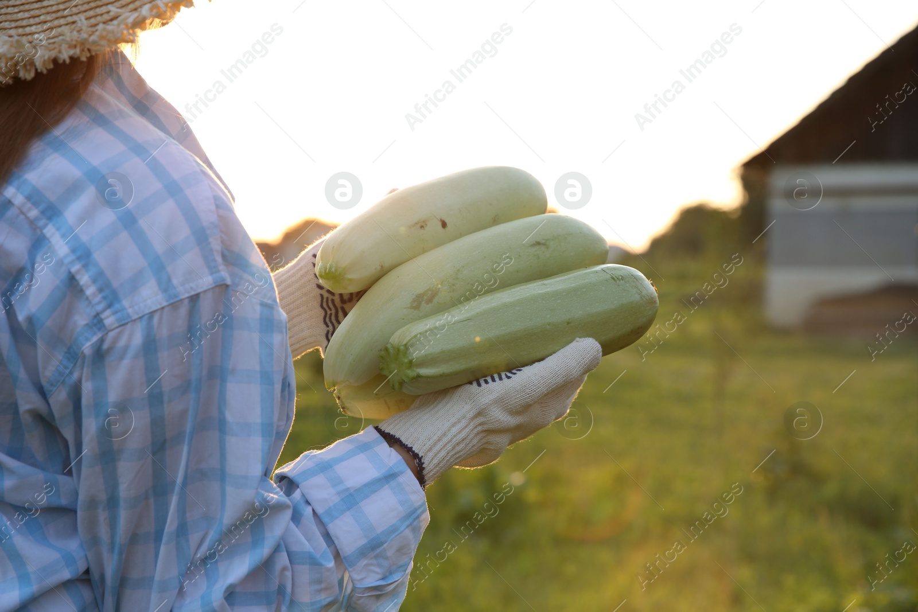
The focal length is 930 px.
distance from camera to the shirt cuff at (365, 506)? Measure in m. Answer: 0.611 m
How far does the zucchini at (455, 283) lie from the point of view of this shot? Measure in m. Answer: 0.752 m
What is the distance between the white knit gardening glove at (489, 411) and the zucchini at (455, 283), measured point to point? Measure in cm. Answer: 11.5 cm
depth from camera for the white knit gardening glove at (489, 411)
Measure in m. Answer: 0.698 m
